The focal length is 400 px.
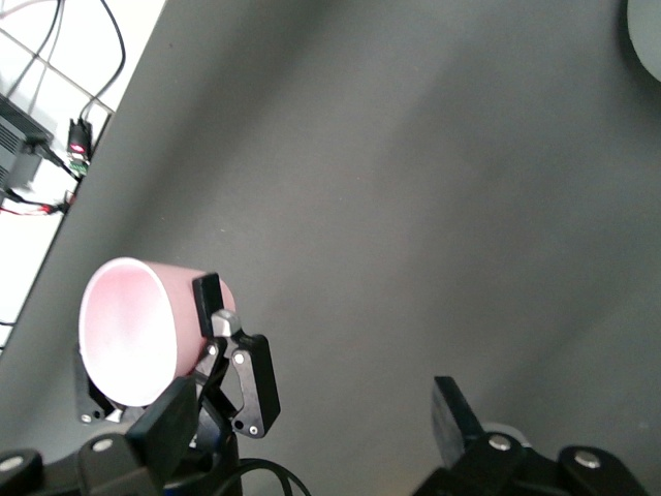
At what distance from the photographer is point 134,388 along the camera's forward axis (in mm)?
286

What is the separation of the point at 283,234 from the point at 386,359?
11.21 inches

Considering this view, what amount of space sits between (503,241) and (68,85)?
72.6 centimetres

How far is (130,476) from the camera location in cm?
8.9

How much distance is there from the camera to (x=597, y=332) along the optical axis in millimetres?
634

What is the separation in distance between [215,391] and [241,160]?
426mm

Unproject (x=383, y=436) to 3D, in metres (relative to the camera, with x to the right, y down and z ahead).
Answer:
(0.096, 0.358, 0.761)

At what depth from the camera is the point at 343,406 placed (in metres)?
0.75

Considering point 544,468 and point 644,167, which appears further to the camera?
point 644,167

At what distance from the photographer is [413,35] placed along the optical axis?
1.754ft

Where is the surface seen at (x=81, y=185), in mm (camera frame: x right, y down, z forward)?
(-434, -110, 681)

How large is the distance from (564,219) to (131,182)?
686 millimetres

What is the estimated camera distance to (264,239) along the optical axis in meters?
0.66

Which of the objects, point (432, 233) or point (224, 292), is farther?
point (432, 233)

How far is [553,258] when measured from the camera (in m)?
0.61

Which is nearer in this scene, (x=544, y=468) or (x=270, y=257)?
(x=544, y=468)

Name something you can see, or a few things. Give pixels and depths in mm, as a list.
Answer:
- pink cup (129, 329): 304 mm

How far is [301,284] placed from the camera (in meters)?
0.68
